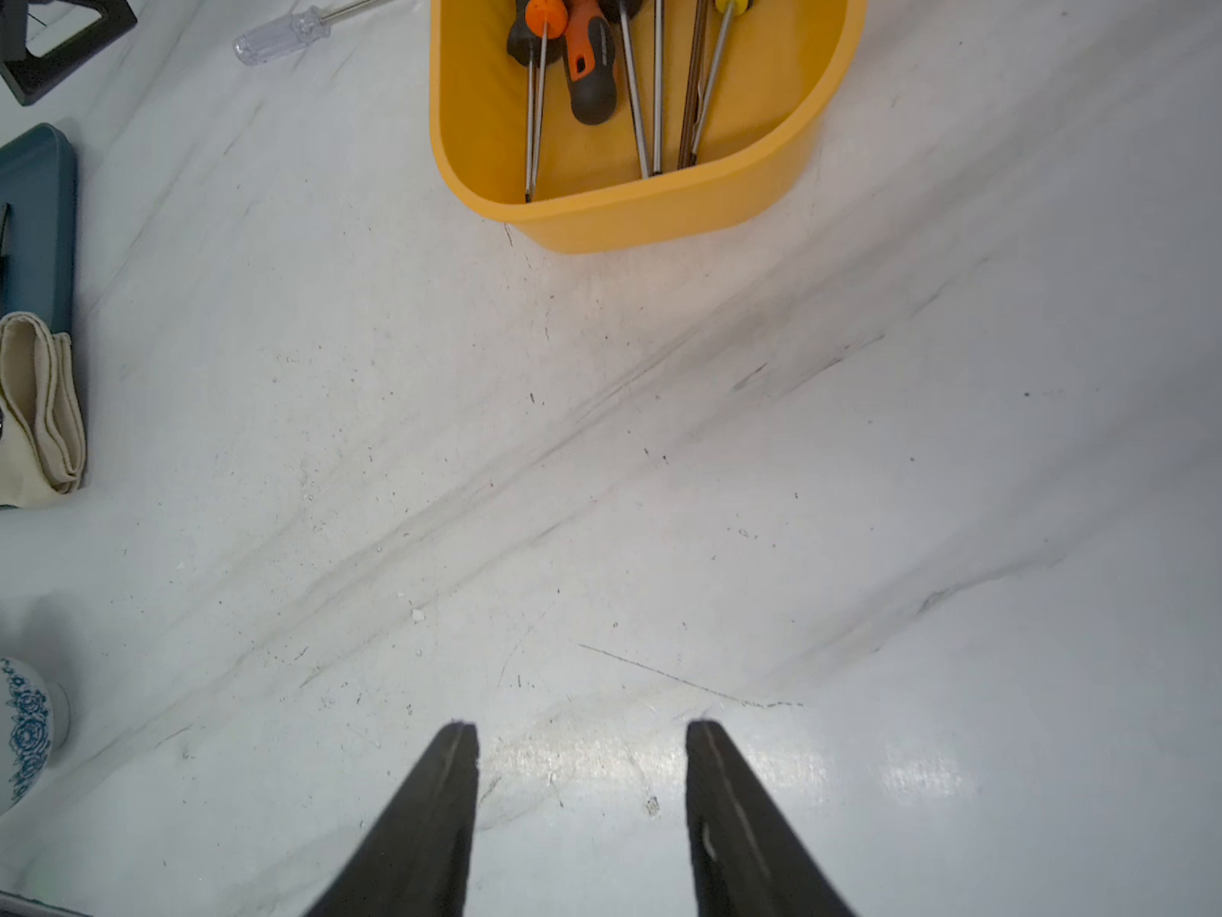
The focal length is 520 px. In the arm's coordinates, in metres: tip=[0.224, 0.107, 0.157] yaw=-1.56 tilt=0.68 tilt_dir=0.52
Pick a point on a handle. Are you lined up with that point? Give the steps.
Handle: pixel (587, 35)
Where the gripper would land if lowered straight down: (701, 620)
Error right in the image ≈ -0.041 m
Error up in the image ≈ 0.246 m
Image right, in the arm's axes = (cos(yaw), sin(yaw)) = (cos(-1.56), sin(-1.56)) = (0.011, -1.000)
Image up, in the arm's axes = (-sin(yaw), cos(yaw)) = (1.000, 0.011)
Move = error right × image right + error up × image up = -0.041 × (0.011, -1.000) + 0.246 × (1.000, 0.011) = (0.246, 0.044) m
New position = tip + move = (0.224, 0.107) + (0.246, 0.044) = (0.470, 0.151) m
Distance to move = √(0.246² + 0.044²) = 0.250 m
Lined up (within 0.02 m)? 0.250 ≥ 0.02, so no
